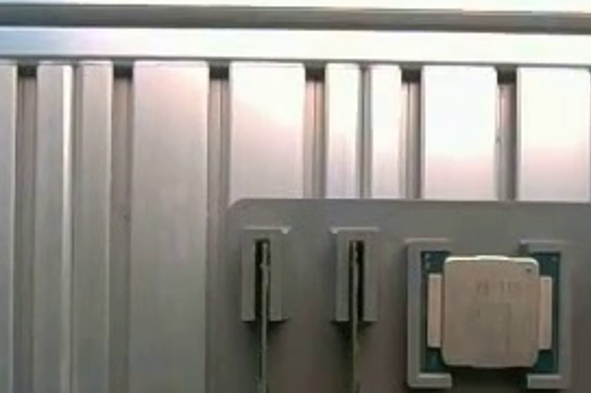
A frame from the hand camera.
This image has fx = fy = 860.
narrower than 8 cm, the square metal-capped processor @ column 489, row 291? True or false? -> True
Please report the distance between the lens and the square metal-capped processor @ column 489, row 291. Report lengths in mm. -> Close to 336 mm.
